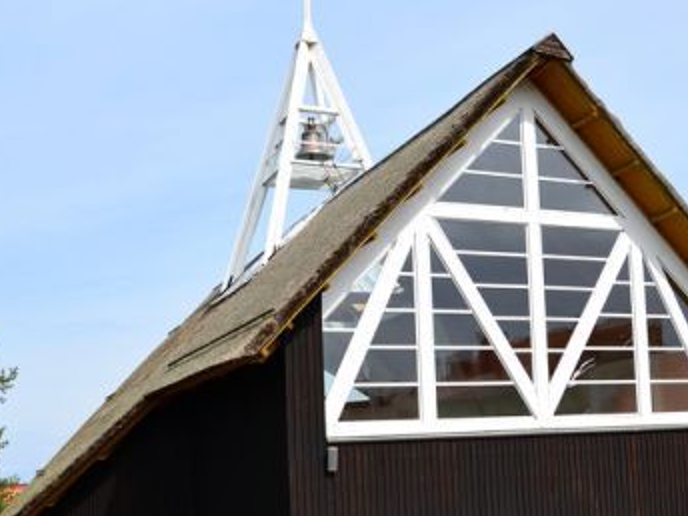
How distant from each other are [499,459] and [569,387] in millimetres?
2099

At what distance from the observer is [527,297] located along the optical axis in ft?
62.1

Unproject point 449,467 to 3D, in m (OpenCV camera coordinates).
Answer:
(1.90, 3.78, 17.69)

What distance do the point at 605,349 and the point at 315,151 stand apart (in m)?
11.9

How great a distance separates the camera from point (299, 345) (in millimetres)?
17149

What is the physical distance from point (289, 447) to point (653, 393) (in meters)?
7.86

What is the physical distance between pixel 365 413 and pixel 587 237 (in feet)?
19.7

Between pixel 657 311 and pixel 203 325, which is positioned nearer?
pixel 657 311

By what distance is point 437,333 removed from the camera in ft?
59.4

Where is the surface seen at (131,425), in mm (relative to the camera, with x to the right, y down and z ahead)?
(-4806, 3807, 22896)

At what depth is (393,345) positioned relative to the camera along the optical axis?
58.7 ft

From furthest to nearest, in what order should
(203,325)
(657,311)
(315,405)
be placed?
(203,325) > (657,311) > (315,405)

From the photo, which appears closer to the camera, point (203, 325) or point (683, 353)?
point (683, 353)

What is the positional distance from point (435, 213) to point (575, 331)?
368 cm

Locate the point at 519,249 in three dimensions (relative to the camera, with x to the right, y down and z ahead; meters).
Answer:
(3.41, -0.18, 19.12)

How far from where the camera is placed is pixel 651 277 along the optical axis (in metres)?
20.1

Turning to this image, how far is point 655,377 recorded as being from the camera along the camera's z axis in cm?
1980

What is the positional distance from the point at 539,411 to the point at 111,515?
450 inches

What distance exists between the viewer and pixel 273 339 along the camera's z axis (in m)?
16.0

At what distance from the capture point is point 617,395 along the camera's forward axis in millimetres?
19370

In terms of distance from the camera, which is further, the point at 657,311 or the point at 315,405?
the point at 657,311

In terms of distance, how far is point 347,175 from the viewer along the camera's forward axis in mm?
28328

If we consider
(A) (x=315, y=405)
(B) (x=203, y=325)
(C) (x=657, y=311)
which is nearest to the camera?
(A) (x=315, y=405)
